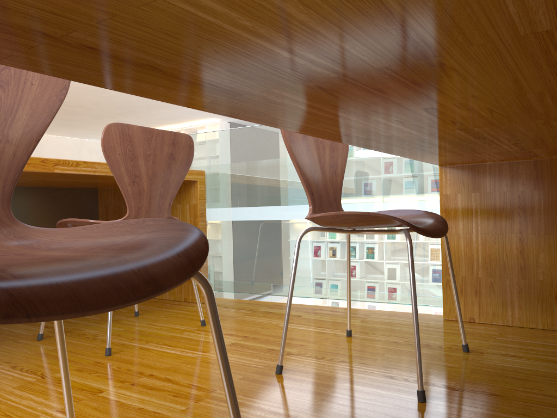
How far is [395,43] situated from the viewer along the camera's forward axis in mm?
436

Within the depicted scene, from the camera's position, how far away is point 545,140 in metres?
1.13

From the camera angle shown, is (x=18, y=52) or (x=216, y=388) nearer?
(x=18, y=52)

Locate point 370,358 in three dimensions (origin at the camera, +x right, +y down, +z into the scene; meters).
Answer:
(0.25, 0.41, 1.32)

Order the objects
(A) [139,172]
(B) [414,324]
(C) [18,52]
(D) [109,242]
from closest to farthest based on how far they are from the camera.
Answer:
1. (C) [18,52]
2. (D) [109,242]
3. (B) [414,324]
4. (A) [139,172]

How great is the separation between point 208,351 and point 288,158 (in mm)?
966

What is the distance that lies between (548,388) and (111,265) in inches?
41.0

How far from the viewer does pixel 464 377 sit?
1.15m

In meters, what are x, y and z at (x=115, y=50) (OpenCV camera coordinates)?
(-0.15, -0.14, 0.43)

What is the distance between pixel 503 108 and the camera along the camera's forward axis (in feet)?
2.43

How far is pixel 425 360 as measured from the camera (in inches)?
50.8

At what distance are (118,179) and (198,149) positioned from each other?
0.89 metres

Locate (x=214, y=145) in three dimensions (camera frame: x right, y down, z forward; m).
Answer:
(-0.30, -0.30, 2.30)

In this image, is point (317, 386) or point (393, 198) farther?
point (393, 198)

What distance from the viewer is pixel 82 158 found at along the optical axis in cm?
1195

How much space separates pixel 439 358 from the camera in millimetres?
1296

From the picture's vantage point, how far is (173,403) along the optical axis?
104 cm

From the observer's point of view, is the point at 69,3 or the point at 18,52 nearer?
the point at 69,3

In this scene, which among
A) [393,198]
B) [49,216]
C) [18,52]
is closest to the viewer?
[18,52]

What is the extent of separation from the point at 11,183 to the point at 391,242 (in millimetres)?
1495

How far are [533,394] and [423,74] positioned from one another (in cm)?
83

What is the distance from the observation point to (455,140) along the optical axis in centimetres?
108

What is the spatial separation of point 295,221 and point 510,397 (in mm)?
1204
